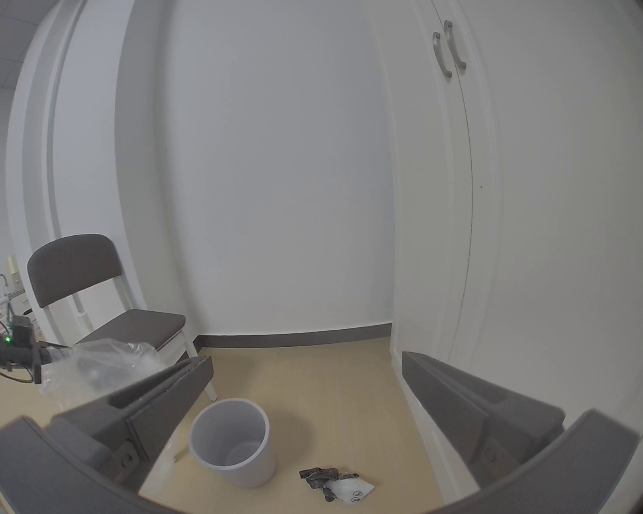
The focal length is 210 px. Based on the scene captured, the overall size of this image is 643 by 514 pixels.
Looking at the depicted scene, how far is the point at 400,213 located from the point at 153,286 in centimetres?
107.1

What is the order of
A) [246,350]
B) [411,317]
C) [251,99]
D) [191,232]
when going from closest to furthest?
[411,317]
[251,99]
[191,232]
[246,350]

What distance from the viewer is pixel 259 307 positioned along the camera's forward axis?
102.4 cm

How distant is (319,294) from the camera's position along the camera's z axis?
40.02 inches

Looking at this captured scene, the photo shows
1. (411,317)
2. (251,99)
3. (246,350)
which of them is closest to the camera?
(411,317)

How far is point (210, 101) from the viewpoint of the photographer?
2.388 ft

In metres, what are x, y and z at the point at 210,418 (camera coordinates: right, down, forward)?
(-0.323, 0.487, 0.463)

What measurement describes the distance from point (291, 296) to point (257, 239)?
0.33m

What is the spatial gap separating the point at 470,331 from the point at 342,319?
760 mm

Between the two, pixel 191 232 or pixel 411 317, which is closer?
pixel 411 317

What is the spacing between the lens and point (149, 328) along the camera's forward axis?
1.751 ft

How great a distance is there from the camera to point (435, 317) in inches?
19.16

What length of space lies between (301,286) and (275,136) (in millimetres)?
705

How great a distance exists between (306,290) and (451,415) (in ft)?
3.17

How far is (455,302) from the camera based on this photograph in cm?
40.3

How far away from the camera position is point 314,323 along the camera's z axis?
1063 millimetres

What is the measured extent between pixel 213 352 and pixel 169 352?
0.58m

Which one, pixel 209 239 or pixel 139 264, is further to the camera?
pixel 209 239

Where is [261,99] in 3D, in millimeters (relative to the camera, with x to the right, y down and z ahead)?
(-255, -699, 747)

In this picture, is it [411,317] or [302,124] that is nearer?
[411,317]

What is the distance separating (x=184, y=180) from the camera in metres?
0.83

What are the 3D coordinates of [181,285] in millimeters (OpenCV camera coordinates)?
(-764, 159, 968)

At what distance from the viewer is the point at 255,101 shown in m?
0.75
